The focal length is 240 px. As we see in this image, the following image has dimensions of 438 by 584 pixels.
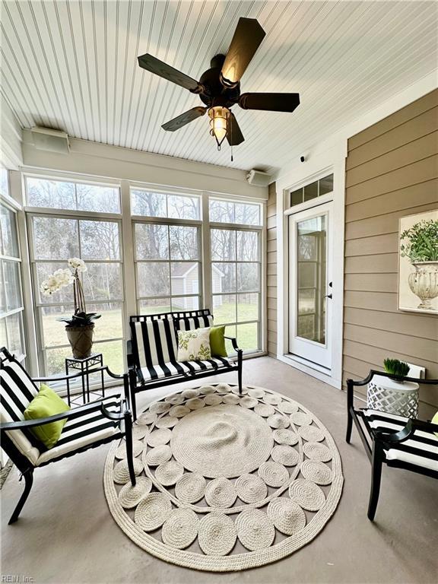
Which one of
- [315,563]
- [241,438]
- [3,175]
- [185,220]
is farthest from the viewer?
[185,220]

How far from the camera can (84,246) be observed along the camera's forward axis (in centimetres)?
294

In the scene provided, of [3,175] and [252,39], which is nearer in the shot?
[252,39]

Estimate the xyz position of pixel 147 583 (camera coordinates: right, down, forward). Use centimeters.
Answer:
(-33, 135, 110)

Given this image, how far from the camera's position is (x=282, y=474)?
1656 millimetres

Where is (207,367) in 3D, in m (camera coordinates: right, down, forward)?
(-0.13, 0.84, 2.65)

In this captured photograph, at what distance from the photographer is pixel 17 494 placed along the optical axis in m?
1.56

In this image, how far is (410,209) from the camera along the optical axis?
7.07ft

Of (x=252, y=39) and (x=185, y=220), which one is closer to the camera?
(x=252, y=39)

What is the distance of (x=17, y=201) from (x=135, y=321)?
1801 mm

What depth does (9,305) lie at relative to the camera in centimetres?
235

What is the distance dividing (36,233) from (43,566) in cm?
285

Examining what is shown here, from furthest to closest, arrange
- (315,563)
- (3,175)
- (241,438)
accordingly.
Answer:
(3,175), (241,438), (315,563)

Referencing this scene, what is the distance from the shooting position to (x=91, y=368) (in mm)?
2920

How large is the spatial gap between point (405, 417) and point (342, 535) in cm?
87

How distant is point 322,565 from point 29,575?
1.41 m

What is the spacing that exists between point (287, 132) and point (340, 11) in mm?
1301

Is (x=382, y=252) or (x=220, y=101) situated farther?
(x=382, y=252)

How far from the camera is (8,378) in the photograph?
163 centimetres

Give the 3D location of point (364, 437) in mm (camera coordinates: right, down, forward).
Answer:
(975, 975, 1593)

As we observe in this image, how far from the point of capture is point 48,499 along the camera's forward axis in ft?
4.98

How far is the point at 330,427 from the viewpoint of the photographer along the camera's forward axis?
2162mm

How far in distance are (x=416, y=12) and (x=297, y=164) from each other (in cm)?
183
